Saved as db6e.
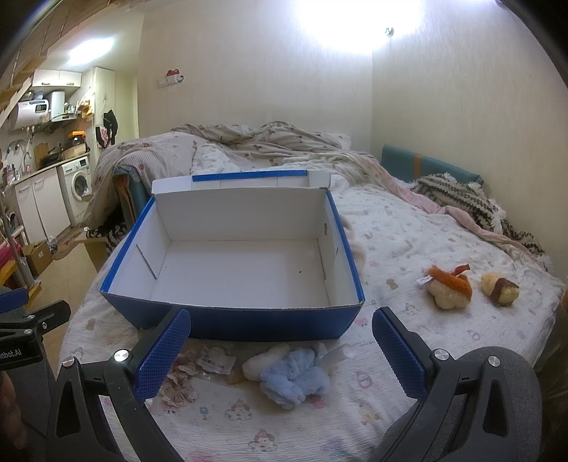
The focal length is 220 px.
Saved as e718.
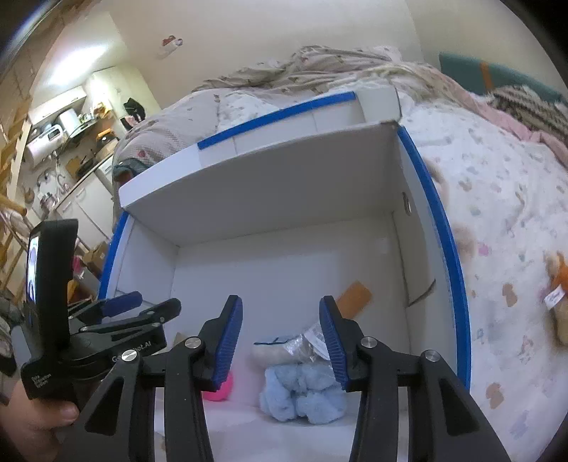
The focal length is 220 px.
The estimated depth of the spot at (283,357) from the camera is 0.174 meters.
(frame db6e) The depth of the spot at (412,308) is 0.336 meters.
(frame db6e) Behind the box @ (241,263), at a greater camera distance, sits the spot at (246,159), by 1.032 meters.
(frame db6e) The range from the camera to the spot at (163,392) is 0.204 meters.
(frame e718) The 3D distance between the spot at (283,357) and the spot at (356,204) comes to 0.171 meters.
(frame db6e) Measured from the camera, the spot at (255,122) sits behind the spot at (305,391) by 1.389 meters.
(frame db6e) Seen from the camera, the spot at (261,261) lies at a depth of 0.421 meters.
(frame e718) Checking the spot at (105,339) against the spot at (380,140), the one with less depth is the spot at (105,339).
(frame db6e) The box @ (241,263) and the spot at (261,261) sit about 0.037 meters from each other.
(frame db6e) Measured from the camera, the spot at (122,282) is 0.265 meters away.
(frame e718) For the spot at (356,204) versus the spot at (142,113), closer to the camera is the spot at (356,204).
